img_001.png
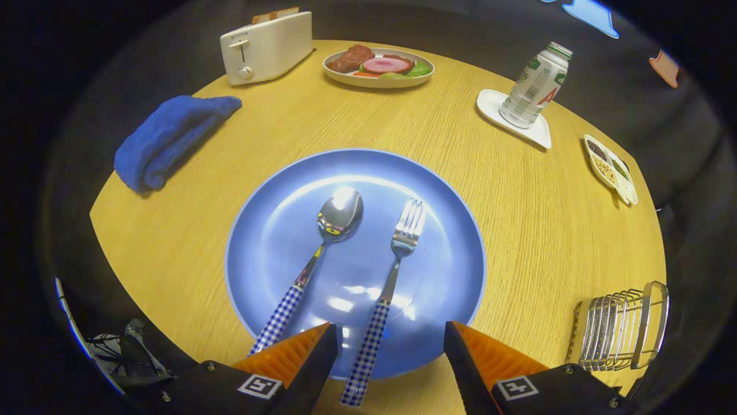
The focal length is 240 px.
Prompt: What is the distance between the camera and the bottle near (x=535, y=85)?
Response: 22.8cm

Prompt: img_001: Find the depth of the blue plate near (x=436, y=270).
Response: 17.1cm

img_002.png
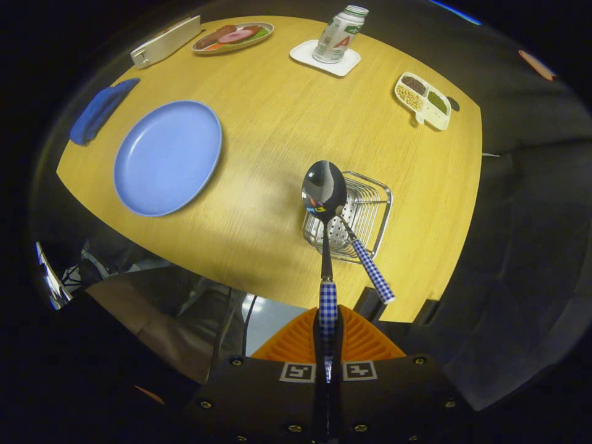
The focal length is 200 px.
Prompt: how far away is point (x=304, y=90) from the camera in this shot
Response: 28.0cm

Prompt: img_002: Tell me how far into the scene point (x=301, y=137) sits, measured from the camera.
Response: 28.9cm

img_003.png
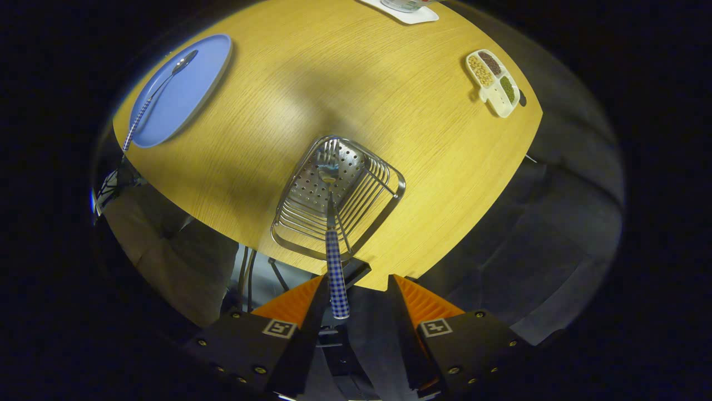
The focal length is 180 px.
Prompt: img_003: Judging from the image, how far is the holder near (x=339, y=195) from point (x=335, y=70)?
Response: 18.8cm

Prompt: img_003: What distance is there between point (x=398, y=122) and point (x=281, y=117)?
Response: 14.6cm

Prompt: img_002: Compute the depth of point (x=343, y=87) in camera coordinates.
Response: 28.5cm

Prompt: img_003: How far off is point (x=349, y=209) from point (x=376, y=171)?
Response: 6.8cm

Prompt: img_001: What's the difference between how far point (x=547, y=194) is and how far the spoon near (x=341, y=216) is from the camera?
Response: 5.2cm

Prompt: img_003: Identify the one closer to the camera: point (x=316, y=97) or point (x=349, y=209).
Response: point (x=316, y=97)

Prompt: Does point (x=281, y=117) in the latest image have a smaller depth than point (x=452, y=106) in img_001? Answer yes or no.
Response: yes

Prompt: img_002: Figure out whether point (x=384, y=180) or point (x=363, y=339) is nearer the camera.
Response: point (x=363, y=339)

